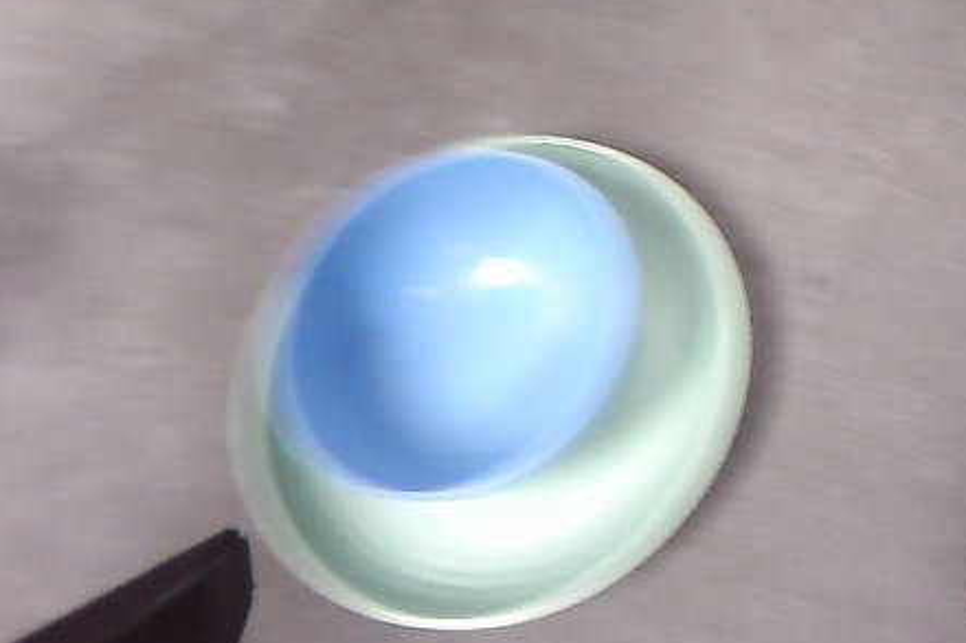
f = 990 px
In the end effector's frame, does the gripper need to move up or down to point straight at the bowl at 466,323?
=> Down.
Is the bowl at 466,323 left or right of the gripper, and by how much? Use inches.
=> 2.4 in to the left.
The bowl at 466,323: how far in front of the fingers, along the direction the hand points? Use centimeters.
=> 28.2 cm.
